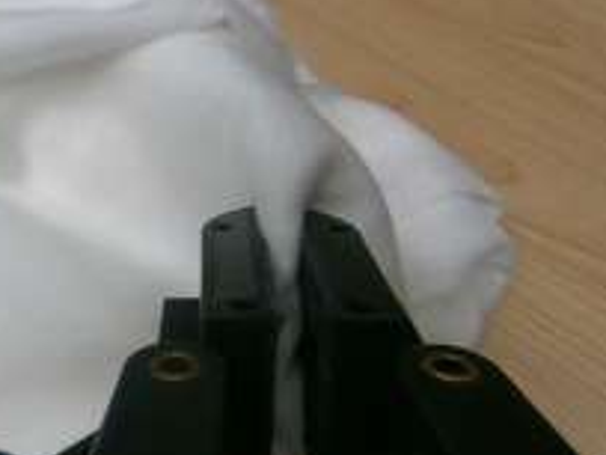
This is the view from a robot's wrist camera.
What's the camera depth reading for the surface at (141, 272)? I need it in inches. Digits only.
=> 6
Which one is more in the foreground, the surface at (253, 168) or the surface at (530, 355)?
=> surface at (253, 168)
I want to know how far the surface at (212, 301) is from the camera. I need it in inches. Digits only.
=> 3
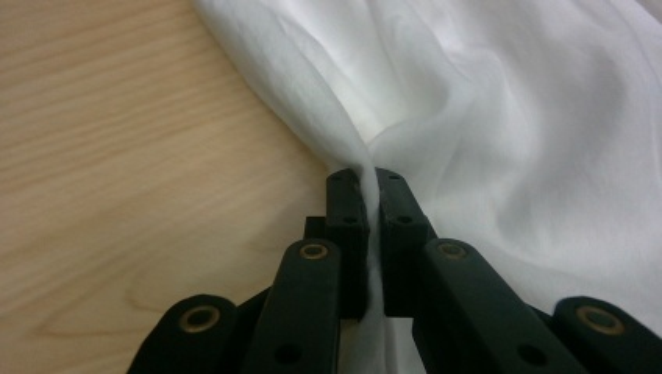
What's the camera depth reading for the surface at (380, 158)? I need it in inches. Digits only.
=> 5
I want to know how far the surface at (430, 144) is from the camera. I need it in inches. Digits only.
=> 5
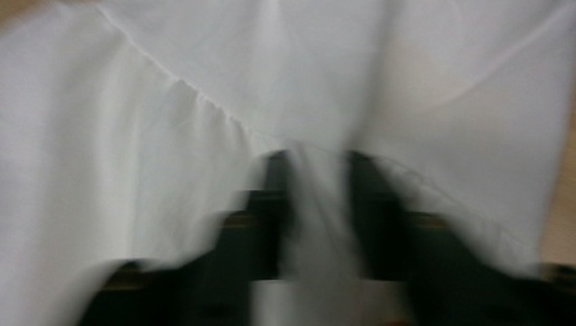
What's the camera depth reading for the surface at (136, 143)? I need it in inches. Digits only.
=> 6
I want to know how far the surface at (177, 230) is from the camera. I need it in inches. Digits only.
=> 5
